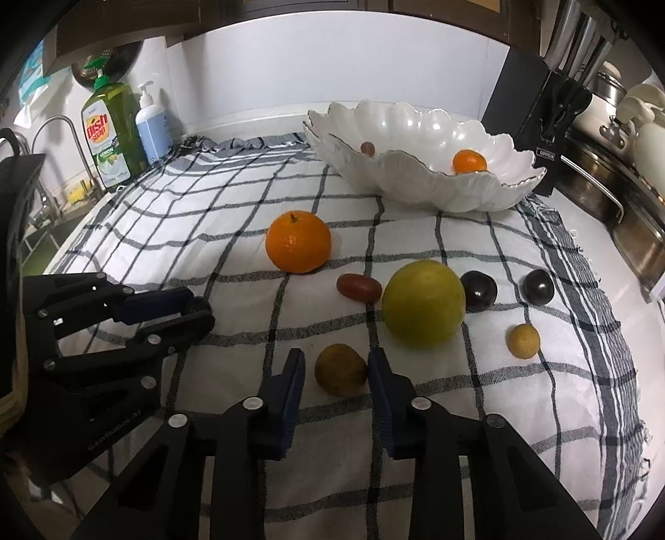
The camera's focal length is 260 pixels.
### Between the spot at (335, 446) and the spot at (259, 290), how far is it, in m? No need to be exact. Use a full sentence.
The spot at (259, 290) and the spot at (335, 446) sit about 0.11 m from each other.

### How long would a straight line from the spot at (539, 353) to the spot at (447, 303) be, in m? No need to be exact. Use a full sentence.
As the crow flies, the spot at (539, 353) to the spot at (447, 303) is 0.09 m.

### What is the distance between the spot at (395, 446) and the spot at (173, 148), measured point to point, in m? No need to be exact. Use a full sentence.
The spot at (173, 148) lies at a distance from the spot at (395, 446) of about 0.54 m.

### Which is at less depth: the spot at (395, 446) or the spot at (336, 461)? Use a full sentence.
Between the spot at (395, 446) and the spot at (336, 461), the one more in the foreground is the spot at (395, 446).

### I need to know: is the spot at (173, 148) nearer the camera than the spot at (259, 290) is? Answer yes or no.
no

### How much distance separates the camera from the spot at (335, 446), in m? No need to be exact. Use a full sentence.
Along the camera's viewing axis, the spot at (335, 446) is 0.11 m out.

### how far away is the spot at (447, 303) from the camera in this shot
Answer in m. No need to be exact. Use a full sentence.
The camera is separated from the spot at (447, 303) by 0.12 m.

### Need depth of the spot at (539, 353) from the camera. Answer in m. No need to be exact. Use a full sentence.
In this image, the depth of the spot at (539, 353) is roughly 0.13 m.

